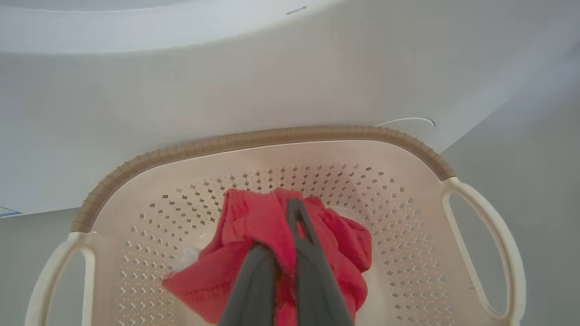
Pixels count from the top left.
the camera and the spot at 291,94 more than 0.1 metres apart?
yes
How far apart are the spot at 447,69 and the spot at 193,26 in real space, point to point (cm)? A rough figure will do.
21 centimetres
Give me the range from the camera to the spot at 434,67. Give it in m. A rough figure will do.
0.22 metres
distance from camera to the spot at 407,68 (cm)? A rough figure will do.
22 centimetres
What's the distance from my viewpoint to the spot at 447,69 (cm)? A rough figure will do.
22 centimetres
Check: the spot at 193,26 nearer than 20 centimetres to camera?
yes
